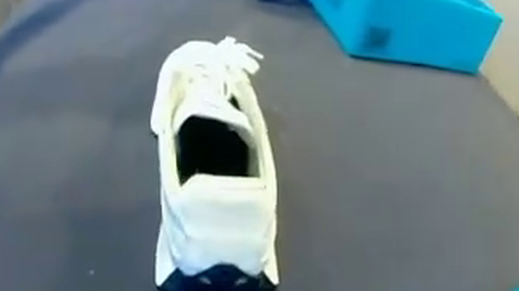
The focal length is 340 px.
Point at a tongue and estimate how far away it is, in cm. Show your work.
Position in the image: (204, 104)
Edge pixels: (177, 110), (247, 117)
Size in the image = √((247 - 177)² + (117 - 110)²) = 70 px
Actual size ≈ 4.7 cm
Depth = focal length · actual size / size in the image = 340 · 4.7 / 70 = 22.8 cm
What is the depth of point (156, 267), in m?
0.25
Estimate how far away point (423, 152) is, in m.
0.38
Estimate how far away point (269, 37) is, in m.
0.49
